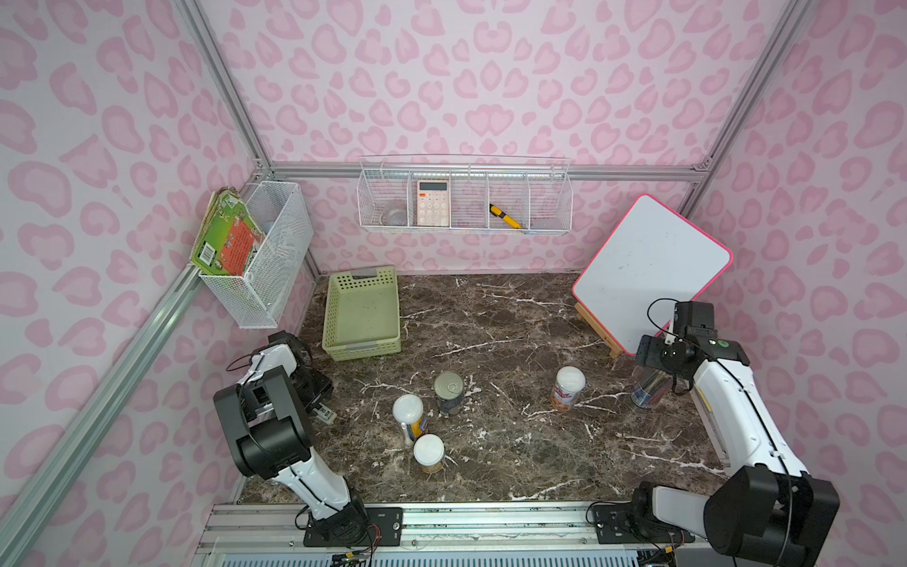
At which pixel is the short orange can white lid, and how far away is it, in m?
(429, 448), 0.787 m
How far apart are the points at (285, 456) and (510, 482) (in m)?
0.517
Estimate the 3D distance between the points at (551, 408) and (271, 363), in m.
0.660
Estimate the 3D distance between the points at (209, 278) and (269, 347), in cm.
18.8
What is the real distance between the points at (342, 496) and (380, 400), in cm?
31.3
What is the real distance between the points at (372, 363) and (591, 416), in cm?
60.9
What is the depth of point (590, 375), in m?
0.981
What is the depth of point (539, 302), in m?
1.155
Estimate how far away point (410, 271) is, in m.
1.270
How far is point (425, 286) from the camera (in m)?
1.199
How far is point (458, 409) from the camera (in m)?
0.887
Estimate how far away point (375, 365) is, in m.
1.006
